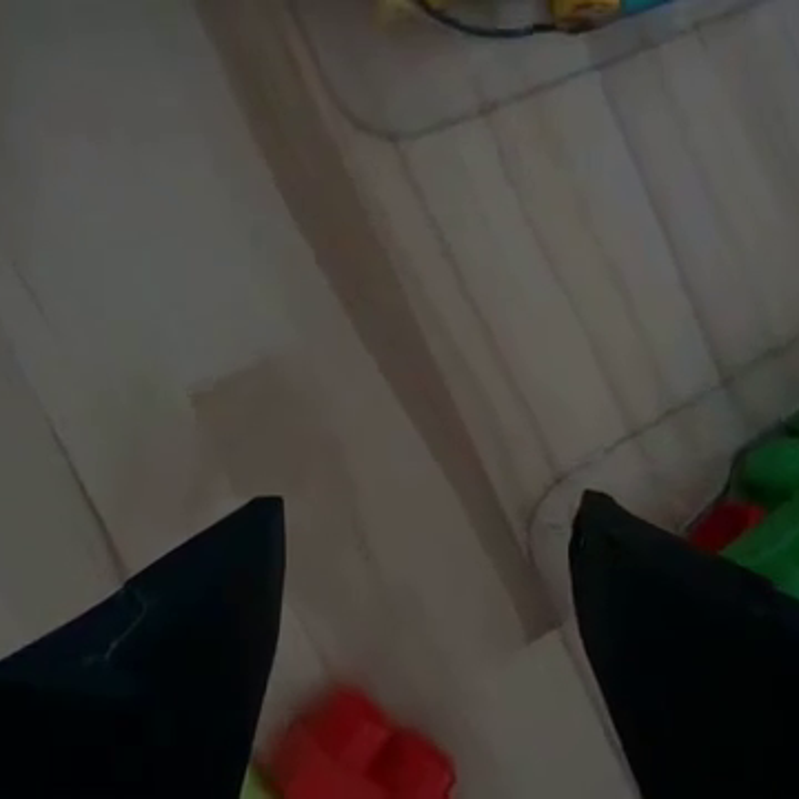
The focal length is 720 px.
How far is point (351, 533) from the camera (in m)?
0.28
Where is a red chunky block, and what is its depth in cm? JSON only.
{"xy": [356, 751], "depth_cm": 25.6}
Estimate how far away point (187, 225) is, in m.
0.26
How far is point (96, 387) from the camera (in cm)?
25.8
